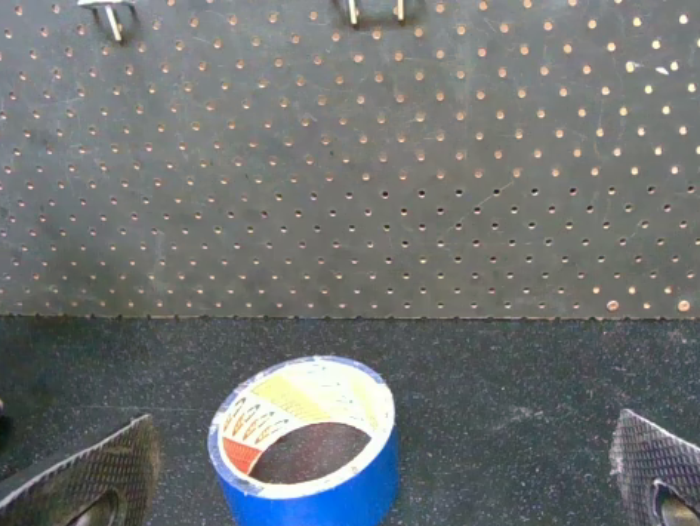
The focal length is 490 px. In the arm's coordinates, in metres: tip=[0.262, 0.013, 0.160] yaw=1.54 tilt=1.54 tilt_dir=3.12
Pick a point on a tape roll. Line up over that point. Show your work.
Tape roll: at (304, 436)
Spot straight below the gripper: below the image
Offset right in the image ≈ -0.061 m
Offset up in the image ≈ 0.132 m
Image right, in the arm's axes = (cos(yaw), sin(yaw)) = (cos(1.54), sin(1.54)) = (0.031, 1.000)
Image up, in the arm's axes = (-sin(yaw), cos(yaw)) = (-1.000, 0.031)
Move = offset right × image right + offset up × image up = -0.061 × (0.031, 1.000) + 0.132 × (-1.000, 0.031) = (-0.134, -0.057) m
New position = tip + move = (0.262, 0.013) + (-0.134, -0.057) = (0.128, -0.044) m
Distance to move = √((-0.134)² + (-0.057)²) = 0.146 m
Lined up already (within 0.02 m)? 0.146 ≥ 0.02, so no
